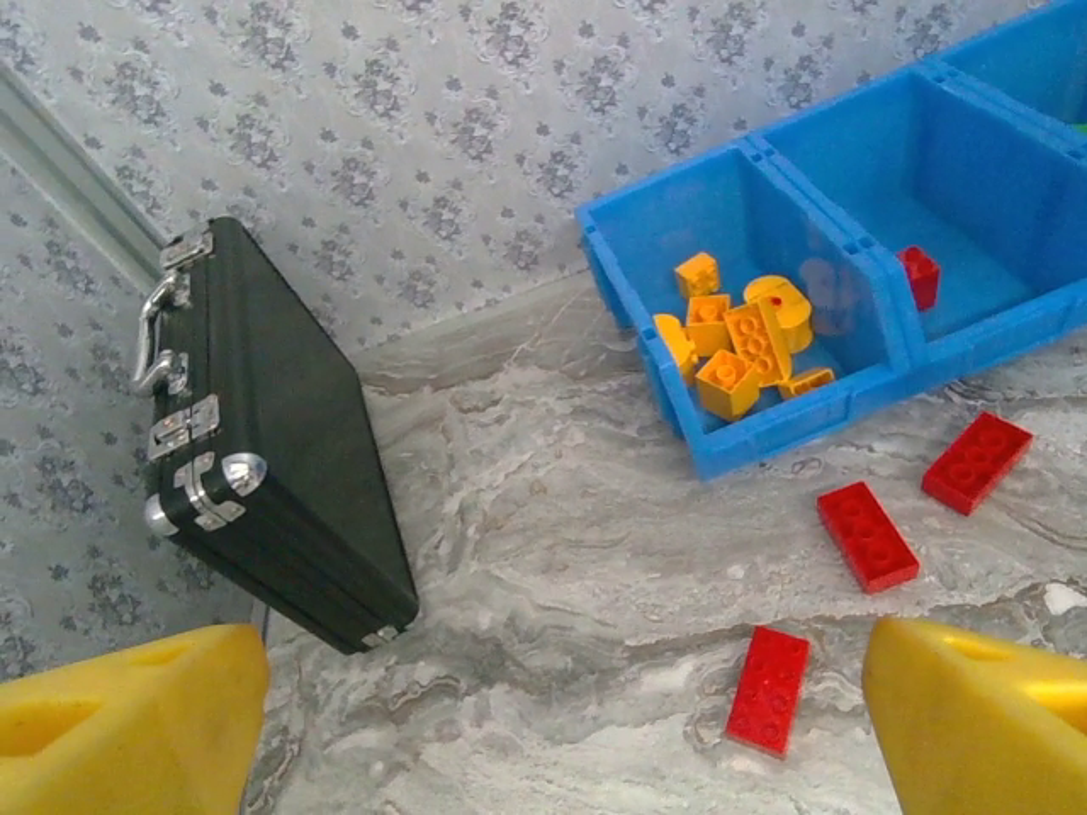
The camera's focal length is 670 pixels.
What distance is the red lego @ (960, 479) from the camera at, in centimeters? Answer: 40.8 centimeters
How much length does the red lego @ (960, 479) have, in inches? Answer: 2.6 inches
